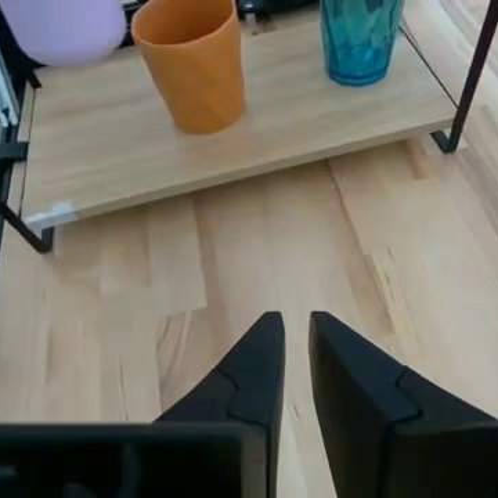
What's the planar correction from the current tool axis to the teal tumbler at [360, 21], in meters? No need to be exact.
0.07 m right, 0.11 m up
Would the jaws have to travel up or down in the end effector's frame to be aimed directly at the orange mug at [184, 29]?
up
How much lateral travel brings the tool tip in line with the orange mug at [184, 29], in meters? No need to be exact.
0.08 m left
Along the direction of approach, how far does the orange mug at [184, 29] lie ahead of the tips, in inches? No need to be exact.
13 in
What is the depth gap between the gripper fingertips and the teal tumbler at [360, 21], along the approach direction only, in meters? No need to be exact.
0.31 m
